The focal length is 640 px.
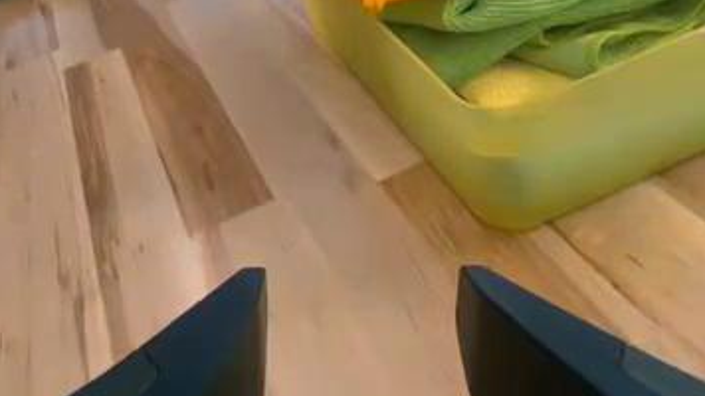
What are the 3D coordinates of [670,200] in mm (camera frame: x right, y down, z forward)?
(121, 1, 253)

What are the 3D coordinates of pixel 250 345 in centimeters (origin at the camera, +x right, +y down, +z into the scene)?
(-1.4, 2.0, 8.6)

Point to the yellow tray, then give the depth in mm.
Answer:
[593,153], 236 mm

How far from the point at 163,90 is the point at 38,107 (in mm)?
89

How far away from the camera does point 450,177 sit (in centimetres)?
27.0

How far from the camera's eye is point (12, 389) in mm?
241

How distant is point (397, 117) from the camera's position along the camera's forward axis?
1.015ft

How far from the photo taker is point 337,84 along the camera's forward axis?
35.6 cm

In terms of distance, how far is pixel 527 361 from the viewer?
81mm

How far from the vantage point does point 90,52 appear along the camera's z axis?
449mm

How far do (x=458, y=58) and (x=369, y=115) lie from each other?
6.7cm

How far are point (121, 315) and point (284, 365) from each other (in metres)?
0.08

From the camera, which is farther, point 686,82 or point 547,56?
point 547,56

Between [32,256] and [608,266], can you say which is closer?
[608,266]

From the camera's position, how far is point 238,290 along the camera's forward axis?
9.4 cm

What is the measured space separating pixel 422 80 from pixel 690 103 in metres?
0.10

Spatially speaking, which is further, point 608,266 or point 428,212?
point 428,212

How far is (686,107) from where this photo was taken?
9.49 inches
